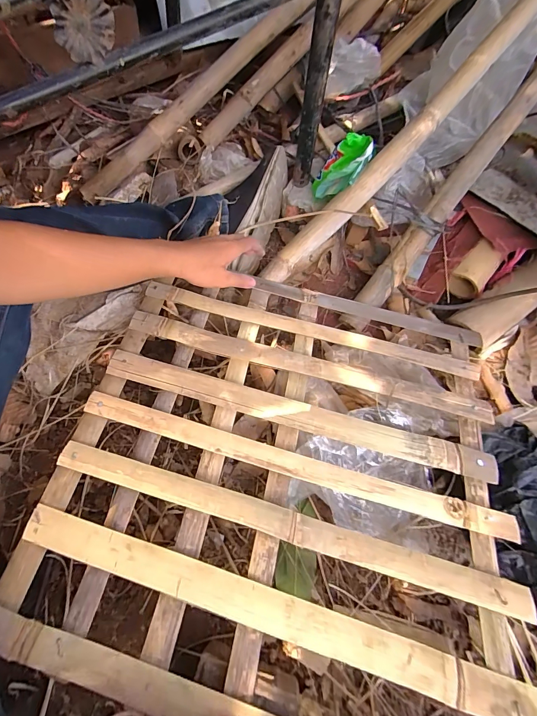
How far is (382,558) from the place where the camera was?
1.355 feet

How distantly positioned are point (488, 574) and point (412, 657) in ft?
0.39

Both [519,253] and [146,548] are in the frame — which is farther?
[519,253]

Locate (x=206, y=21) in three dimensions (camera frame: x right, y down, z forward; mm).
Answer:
(-68, -368, 326)

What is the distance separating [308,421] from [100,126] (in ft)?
2.76

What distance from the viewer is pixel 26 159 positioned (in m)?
0.67

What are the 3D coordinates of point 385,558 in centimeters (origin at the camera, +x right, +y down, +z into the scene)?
(11.8, 20.5, 41.3)

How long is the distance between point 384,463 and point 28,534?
433 mm

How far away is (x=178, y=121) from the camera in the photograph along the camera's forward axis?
0.64 m

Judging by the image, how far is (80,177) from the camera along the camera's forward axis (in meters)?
0.71

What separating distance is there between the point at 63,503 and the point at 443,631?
459 millimetres

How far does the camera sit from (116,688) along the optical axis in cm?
33.9

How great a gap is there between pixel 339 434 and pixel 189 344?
236mm

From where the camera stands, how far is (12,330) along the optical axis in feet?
1.48

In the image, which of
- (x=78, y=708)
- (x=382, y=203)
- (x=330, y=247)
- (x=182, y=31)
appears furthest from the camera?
(x=330, y=247)

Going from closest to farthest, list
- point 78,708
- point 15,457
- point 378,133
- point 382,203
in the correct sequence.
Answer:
1. point 78,708
2. point 15,457
3. point 382,203
4. point 378,133

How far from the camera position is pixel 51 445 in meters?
0.52

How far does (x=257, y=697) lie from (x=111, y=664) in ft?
0.45

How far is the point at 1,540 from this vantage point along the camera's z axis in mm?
444

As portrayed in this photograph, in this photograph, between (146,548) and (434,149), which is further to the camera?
(434,149)

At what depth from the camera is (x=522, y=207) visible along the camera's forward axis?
2.168 ft

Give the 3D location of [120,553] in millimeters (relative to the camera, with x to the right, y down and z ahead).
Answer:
(-159, 200, 380)

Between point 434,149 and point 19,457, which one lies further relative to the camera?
point 434,149
